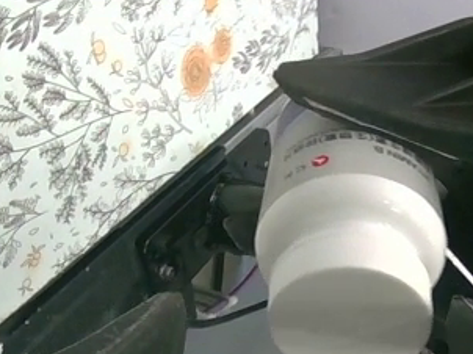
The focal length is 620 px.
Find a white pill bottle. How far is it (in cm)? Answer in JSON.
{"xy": [353, 242], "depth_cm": 13.9}
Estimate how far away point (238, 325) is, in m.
0.635
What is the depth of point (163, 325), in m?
0.130
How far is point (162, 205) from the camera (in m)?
0.460
